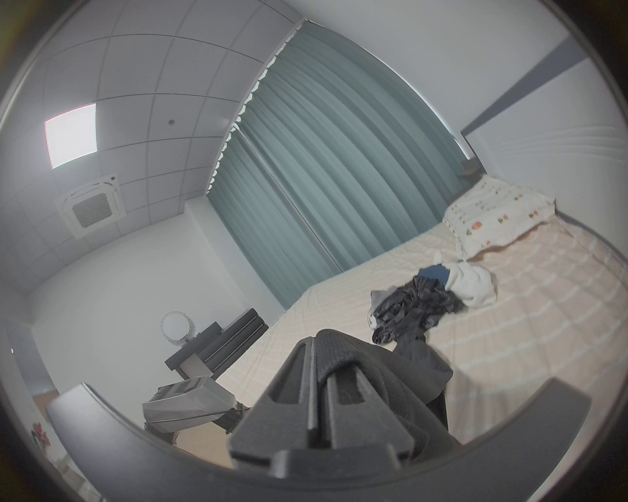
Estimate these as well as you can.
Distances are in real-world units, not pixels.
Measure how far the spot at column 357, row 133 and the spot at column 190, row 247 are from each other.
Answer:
3.19m
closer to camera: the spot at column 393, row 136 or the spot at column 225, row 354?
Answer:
the spot at column 393, row 136
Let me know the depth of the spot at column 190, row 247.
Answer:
2.72m
